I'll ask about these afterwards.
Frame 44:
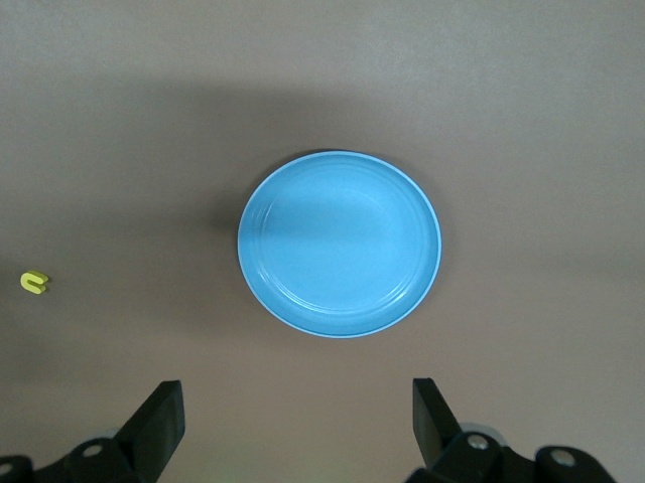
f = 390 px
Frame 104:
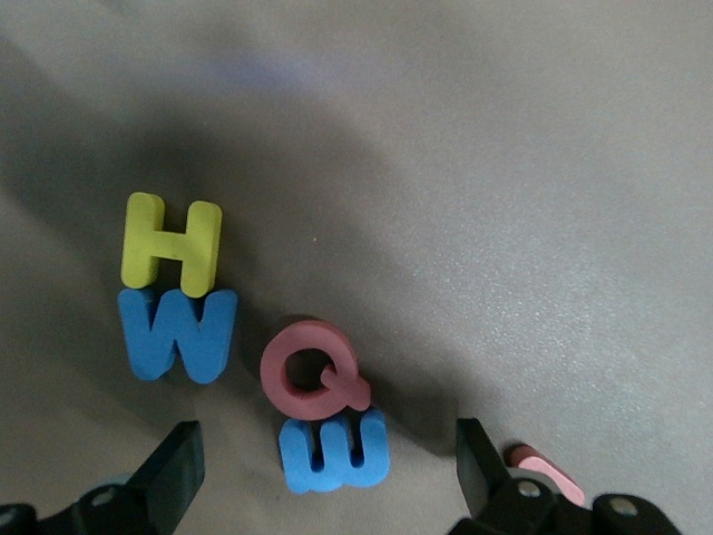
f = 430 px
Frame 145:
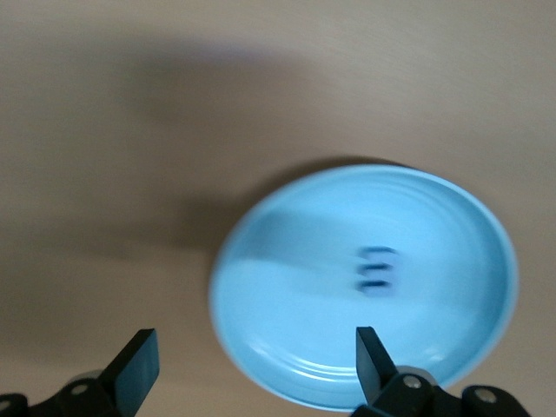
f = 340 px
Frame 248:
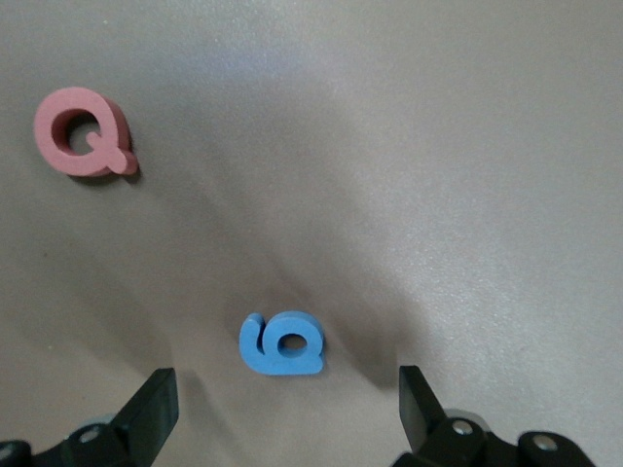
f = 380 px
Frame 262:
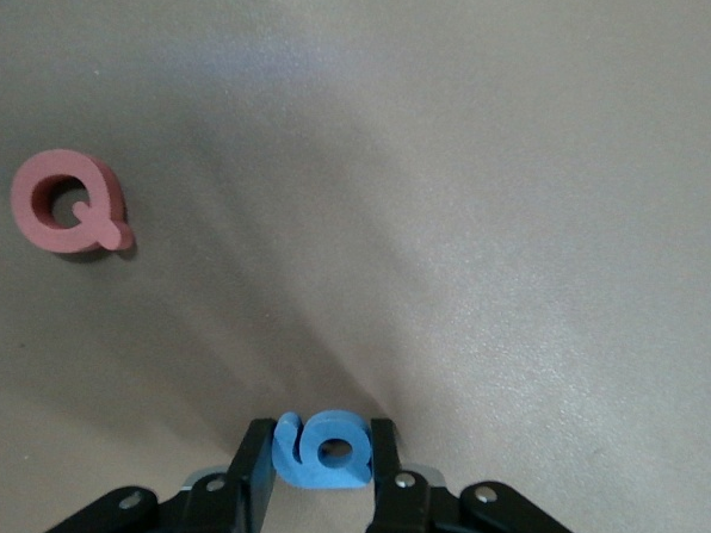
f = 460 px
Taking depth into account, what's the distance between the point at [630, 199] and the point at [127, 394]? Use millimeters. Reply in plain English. That's roughly 180 millimeters.
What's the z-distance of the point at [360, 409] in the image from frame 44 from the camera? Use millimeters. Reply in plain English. Looks like 482 millimeters.
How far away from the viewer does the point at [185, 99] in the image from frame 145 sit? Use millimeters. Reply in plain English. The depth is 196 millimeters.
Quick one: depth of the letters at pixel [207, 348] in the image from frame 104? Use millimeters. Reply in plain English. That's 143 millimeters.
